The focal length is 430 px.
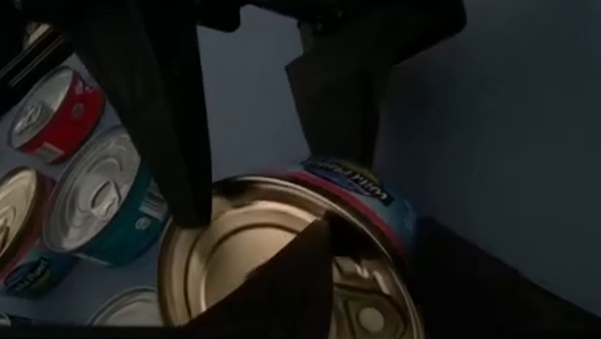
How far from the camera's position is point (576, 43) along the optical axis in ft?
0.578

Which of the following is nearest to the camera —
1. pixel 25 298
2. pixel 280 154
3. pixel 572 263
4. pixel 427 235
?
pixel 427 235

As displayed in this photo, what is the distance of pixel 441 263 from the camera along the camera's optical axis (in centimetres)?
8.1

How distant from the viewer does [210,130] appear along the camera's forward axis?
0.963ft

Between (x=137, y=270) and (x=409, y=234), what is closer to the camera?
(x=409, y=234)

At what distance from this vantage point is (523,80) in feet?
0.599

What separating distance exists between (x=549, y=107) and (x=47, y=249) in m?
0.296

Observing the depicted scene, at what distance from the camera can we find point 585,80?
6.56 inches

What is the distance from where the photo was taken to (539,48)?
0.606ft

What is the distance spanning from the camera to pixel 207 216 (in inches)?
4.56

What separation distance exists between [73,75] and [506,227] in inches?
14.49

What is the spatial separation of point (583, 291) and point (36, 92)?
0.452 meters

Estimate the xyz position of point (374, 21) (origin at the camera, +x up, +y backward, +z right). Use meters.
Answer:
(0.054, -0.156, 0.027)

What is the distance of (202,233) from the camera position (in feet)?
0.394

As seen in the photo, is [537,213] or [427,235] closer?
[427,235]

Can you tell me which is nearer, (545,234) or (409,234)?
(409,234)

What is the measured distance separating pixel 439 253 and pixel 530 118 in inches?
4.71

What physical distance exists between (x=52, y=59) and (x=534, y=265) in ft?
1.756

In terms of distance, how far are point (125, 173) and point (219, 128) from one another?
0.063m

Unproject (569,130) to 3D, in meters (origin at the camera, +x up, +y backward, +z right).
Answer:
(0.015, -0.161, 0.105)

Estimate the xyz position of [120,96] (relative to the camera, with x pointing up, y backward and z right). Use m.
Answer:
(0.019, -0.116, -0.047)

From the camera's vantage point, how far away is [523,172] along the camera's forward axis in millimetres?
164

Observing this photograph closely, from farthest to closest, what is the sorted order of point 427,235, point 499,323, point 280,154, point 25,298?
1. point 25,298
2. point 280,154
3. point 427,235
4. point 499,323
